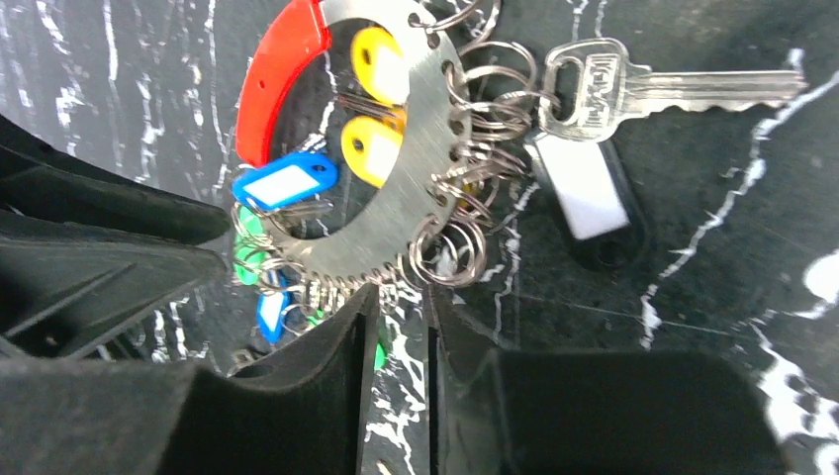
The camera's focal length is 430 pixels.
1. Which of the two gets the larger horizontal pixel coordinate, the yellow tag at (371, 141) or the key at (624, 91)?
the key
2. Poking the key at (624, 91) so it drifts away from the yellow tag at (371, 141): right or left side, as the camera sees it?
left
